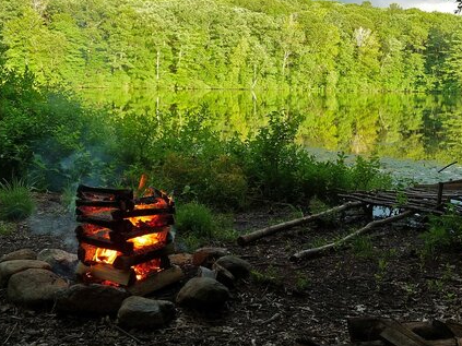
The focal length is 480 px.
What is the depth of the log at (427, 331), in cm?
363.7
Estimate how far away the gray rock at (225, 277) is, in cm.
502.0
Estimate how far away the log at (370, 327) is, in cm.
348.2
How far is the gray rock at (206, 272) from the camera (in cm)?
508.6
